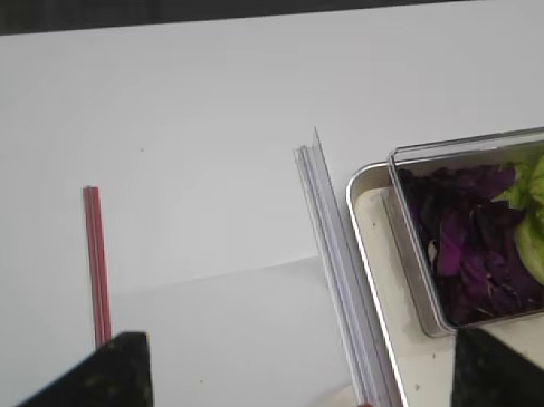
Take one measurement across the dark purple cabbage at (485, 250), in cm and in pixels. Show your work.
True size: about 11.5 cm
Endpoints: (458, 170), (507, 314)
Size in pixels = sqrt((507 - 458)^2 + (314 - 170)^2) = 152 px
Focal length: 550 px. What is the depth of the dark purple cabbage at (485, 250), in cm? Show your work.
Distance from the camera = focal length * true size / size in pixels = 550 * 11.5 / 152 = 41.6 cm
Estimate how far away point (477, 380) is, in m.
0.10
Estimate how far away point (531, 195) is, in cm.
41.0
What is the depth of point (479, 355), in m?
0.10
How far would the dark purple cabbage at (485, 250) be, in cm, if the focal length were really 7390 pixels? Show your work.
Distance from the camera = focal length * true size / size in pixels = 7390 * 11.5 / 152 = 559.1 cm
